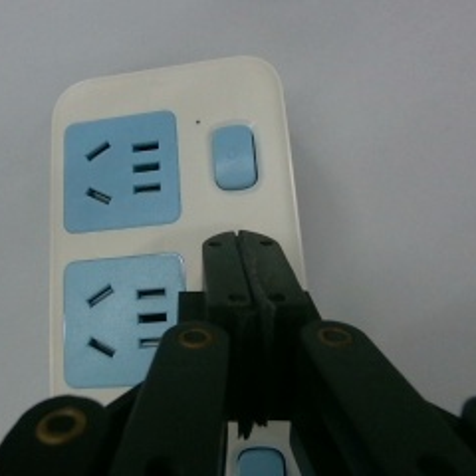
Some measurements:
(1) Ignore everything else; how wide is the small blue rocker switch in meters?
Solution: 0.011 m
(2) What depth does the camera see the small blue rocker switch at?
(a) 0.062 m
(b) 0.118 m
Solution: b
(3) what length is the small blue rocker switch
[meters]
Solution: 0.018 m
